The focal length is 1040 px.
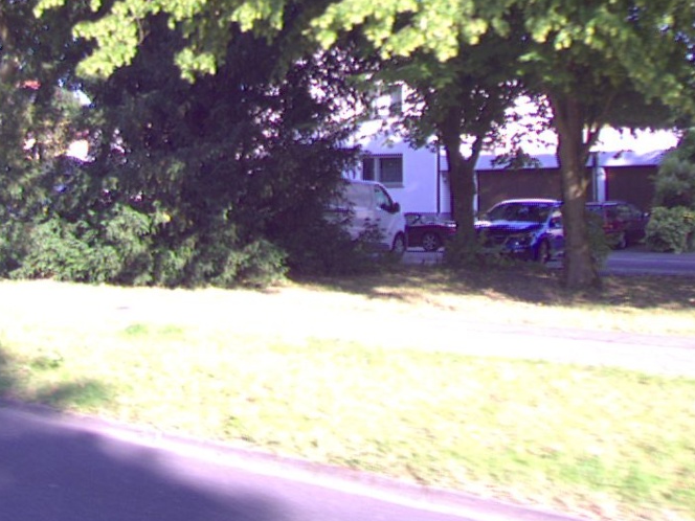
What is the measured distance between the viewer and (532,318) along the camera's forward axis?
41.3 feet

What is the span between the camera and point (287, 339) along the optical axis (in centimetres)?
1030

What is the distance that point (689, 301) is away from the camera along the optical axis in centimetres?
1529

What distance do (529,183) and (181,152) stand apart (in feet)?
83.7

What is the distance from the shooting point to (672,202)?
108ft

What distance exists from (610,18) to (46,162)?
11.8 metres

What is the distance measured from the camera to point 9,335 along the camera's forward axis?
9.97m

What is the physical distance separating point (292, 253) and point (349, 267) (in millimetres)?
1019

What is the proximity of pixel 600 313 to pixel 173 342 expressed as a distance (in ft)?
19.8

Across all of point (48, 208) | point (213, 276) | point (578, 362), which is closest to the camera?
point (578, 362)

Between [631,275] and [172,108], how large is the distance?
9.04 metres

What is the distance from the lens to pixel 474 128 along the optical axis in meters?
21.8

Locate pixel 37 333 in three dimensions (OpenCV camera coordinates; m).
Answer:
(-3.11, 0.72, 10.25)

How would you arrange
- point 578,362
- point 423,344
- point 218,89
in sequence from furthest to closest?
point 218,89 > point 423,344 > point 578,362

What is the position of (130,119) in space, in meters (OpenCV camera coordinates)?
(-3.51, -2.20, 16.42)

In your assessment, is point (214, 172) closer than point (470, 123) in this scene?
Yes

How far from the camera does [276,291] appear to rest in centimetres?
1678

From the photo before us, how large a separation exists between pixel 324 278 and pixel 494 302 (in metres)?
3.91

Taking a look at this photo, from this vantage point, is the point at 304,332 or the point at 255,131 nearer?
the point at 304,332

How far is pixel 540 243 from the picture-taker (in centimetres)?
2117

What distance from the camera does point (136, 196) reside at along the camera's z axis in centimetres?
1675

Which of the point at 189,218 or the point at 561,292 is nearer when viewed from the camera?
the point at 561,292

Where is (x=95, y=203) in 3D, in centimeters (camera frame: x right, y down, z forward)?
(-442, -96, 1787)
